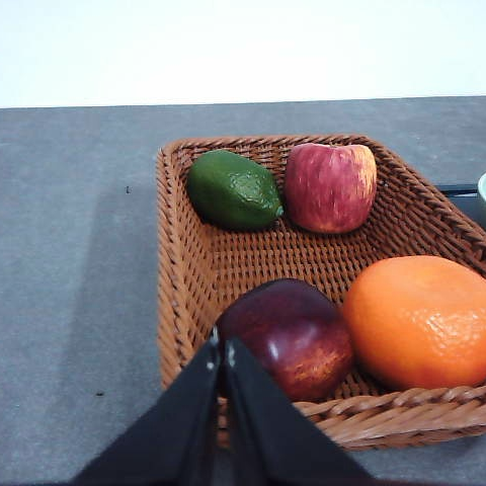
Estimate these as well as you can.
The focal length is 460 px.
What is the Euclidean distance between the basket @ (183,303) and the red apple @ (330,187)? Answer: 163 millimetres
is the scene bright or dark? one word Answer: Bright
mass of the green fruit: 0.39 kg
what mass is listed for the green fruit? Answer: 0.39 kg
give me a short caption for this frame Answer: Assorted fruit in a wicker basket
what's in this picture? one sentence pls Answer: A brown wicker basket on a grey surface holds a green avocado-like fruit, a red apple, a dark red fruit and an orange one, with dark gripper fingers at the bottom edge.
